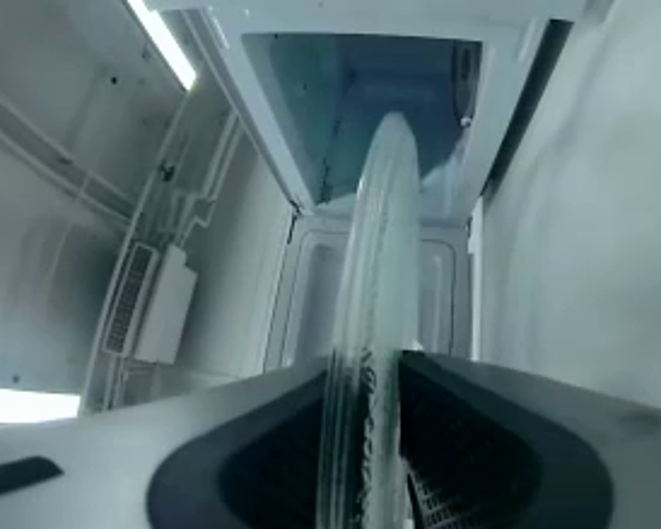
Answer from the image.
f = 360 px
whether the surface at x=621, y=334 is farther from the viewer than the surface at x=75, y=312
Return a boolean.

false

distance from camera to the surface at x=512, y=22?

16.7 centimetres

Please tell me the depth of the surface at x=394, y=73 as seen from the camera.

53.1 centimetres

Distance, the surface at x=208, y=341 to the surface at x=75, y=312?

107.8 centimetres

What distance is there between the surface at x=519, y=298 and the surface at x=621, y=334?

15.3 centimetres

